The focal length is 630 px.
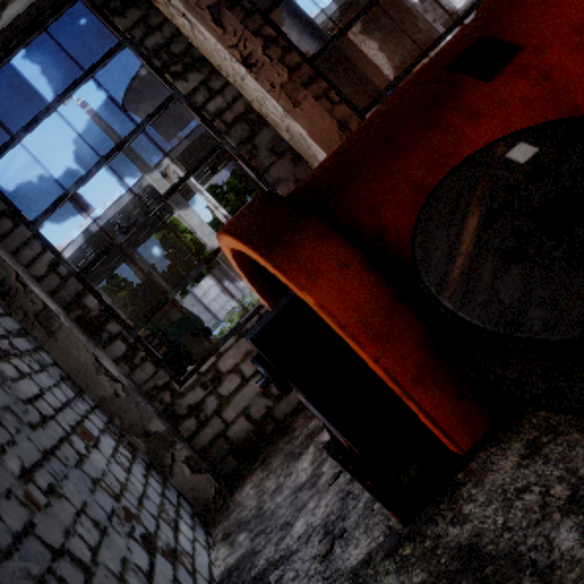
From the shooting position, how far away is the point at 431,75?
520 cm

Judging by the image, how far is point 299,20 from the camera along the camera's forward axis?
10081mm

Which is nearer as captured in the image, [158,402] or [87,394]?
[87,394]

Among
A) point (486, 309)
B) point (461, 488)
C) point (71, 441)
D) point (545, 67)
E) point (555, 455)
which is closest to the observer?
point (486, 309)

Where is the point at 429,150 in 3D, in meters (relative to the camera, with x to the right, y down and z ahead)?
(0.99, -1.05, 4.74)

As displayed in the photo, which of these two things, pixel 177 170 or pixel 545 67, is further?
pixel 177 170

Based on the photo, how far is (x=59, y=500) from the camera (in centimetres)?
432

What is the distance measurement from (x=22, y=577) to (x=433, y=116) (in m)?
4.09

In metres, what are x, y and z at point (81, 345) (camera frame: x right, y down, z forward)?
(-2.63, 0.65, 7.59)

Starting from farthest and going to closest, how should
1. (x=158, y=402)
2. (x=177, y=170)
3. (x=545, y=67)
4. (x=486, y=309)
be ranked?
(x=177, y=170)
(x=158, y=402)
(x=545, y=67)
(x=486, y=309)

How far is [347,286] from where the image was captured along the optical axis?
4.28 meters

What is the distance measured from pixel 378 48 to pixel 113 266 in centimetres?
1990

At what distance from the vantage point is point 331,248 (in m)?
4.36

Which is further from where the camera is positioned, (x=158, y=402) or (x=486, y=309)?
(x=158, y=402)

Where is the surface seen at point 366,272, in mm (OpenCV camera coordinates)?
(479, -141, 4295)

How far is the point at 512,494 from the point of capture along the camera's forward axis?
3848mm

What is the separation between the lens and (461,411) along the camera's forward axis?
14.2 ft

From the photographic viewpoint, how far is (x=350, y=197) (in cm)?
474

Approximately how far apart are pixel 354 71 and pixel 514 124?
5.98 m

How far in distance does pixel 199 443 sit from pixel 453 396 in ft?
16.5

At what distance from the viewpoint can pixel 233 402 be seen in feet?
28.5

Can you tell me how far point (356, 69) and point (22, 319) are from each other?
649 cm

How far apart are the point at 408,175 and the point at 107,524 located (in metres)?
3.46
